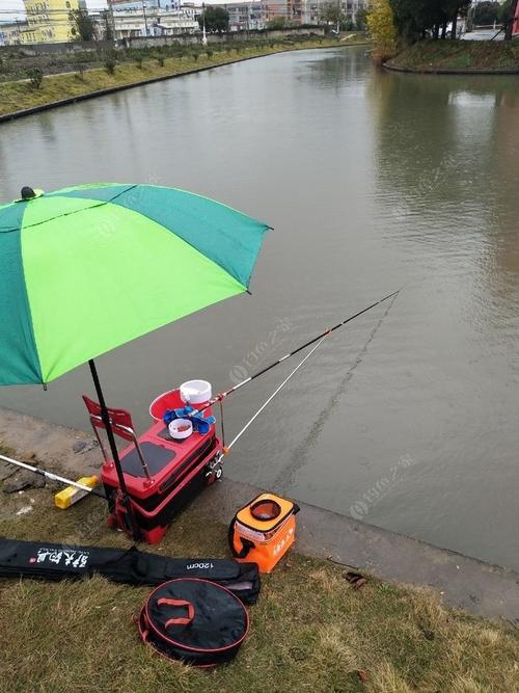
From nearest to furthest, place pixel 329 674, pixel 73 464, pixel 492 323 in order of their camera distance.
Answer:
pixel 329 674, pixel 73 464, pixel 492 323

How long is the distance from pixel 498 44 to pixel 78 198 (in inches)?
1336

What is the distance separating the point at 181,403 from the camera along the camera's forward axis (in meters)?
3.34

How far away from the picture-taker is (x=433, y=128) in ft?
47.9

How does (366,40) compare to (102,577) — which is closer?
(102,577)

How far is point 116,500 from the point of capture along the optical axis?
275 centimetres

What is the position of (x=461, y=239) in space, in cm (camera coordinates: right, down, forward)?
(289, -153, 732)

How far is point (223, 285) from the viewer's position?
2.12 meters

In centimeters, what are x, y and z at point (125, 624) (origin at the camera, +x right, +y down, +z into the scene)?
(-60, 124, 228)

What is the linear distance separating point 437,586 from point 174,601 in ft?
4.28

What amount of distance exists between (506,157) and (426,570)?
10.8 metres

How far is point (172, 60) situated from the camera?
4066cm

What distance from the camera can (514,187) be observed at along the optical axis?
9.20 meters

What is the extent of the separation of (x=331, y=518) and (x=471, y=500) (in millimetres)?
1012

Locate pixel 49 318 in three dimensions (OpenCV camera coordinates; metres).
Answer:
(-0.72, -0.10, 1.75)

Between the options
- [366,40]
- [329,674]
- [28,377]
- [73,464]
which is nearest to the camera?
[28,377]

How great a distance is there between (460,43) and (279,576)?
118 feet

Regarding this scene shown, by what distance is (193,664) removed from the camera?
207 cm

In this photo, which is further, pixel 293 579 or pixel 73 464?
pixel 73 464

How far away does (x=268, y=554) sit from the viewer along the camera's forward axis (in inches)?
99.5

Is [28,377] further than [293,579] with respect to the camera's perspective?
No

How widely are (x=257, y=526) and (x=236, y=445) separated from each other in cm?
143

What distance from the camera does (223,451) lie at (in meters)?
3.16
